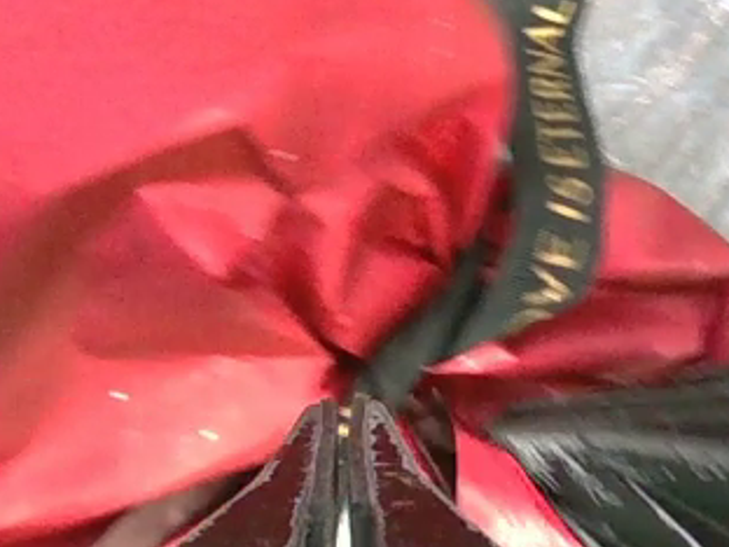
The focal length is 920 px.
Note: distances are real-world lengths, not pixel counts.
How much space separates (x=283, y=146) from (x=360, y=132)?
0.65 inches

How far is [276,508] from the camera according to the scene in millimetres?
100

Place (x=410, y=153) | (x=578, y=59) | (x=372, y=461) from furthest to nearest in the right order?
(x=578, y=59), (x=410, y=153), (x=372, y=461)

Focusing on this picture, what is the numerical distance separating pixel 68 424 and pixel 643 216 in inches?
5.77

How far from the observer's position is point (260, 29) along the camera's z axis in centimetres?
19.2

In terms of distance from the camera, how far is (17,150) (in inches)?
7.20

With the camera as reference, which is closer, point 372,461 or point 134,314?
point 372,461

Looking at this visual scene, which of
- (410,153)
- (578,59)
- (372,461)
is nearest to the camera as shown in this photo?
(372,461)

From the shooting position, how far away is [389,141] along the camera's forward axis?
195mm

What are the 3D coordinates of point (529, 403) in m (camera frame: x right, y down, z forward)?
(0.038, 0.030, 0.213)

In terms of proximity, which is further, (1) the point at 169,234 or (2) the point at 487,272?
(2) the point at 487,272

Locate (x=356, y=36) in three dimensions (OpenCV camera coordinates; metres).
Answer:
(-0.002, -0.050, 0.194)

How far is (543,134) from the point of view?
0.725ft

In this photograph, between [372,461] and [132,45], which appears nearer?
[372,461]

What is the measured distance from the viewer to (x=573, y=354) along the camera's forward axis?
22.0 cm

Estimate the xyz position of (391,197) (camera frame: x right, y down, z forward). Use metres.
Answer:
(0.006, -0.016, 0.197)

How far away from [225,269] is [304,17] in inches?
2.19

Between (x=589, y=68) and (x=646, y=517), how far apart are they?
0.447 ft

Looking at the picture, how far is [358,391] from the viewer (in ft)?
0.653

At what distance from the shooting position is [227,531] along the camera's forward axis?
0.092 m

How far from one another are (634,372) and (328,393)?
0.081 m

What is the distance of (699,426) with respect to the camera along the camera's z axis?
7.45 inches
